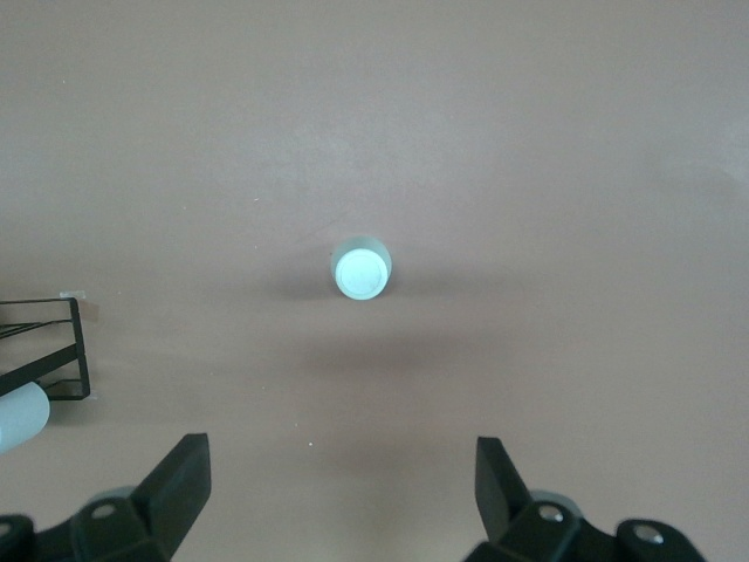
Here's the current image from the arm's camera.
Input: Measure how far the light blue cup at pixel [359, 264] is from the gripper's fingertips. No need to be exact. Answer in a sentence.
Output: That's about 331 millimetres.
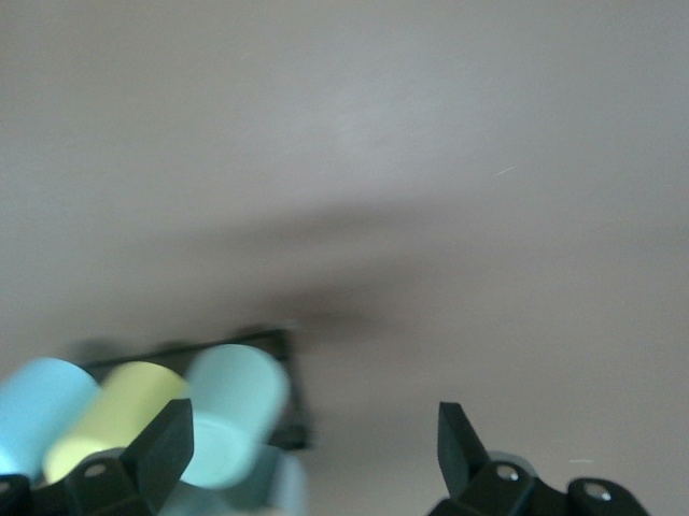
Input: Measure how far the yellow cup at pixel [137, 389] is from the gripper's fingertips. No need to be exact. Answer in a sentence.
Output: That's about 217 millimetres.
